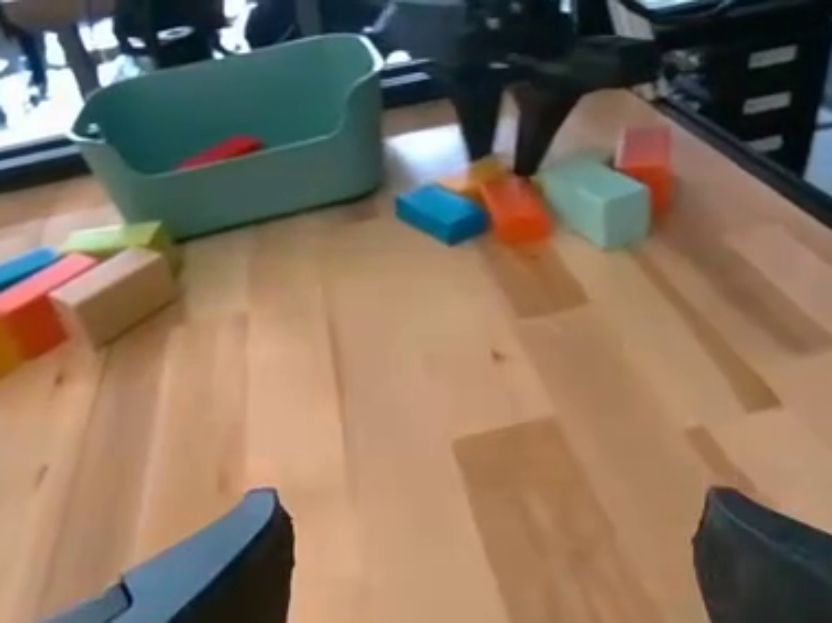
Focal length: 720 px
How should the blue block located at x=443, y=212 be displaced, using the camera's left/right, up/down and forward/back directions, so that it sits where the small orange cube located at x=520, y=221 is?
4.5 cm right, 1.0 cm down and 1.7 cm back.
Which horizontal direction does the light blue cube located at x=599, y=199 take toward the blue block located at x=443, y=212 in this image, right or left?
Left.
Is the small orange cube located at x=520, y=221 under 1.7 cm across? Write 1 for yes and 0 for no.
0
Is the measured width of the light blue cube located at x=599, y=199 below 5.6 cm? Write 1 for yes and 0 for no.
1
